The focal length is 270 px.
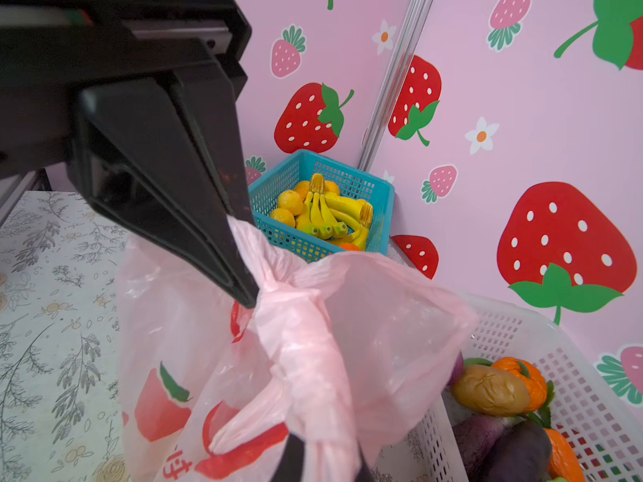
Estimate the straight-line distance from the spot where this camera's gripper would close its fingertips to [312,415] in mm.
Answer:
32

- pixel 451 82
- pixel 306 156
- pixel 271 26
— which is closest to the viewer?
pixel 271 26

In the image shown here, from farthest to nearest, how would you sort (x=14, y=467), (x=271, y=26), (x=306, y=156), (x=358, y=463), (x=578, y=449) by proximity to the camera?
(x=306, y=156), (x=271, y=26), (x=578, y=449), (x=14, y=467), (x=358, y=463)

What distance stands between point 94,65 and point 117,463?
326mm

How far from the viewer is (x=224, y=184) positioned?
0.093 m

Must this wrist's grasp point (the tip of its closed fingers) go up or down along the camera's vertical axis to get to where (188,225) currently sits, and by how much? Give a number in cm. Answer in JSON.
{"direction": "up", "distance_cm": 5.3}

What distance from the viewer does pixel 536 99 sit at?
1.424ft

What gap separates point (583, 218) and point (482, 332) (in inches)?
8.36

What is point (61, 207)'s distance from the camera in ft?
1.543

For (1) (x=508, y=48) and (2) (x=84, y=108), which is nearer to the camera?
(2) (x=84, y=108)

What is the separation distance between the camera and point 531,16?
43.3cm

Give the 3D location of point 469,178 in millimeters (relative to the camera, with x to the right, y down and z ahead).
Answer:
(295, -117, 537)

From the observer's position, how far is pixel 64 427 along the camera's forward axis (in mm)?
262

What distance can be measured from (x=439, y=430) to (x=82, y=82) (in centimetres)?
31.8

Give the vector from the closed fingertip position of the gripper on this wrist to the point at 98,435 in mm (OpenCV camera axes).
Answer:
(-213, 127, 168)

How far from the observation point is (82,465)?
0.246 m

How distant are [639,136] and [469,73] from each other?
0.945 feet

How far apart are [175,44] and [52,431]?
1.153 ft

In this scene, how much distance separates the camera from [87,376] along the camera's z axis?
0.975ft

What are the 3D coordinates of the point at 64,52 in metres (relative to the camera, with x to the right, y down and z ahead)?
(-0.062, -0.043, 0.064)

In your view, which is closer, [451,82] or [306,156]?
[451,82]

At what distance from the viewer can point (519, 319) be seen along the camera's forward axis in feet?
1.393

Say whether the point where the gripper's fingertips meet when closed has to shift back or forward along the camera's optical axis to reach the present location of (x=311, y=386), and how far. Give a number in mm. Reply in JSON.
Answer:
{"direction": "back", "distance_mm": 27}

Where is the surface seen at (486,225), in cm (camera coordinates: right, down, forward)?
(31.3, -2.7, 51.1)

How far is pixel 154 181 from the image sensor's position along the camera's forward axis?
77 millimetres

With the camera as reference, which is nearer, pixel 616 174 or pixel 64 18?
pixel 64 18

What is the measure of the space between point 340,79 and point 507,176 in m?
0.417
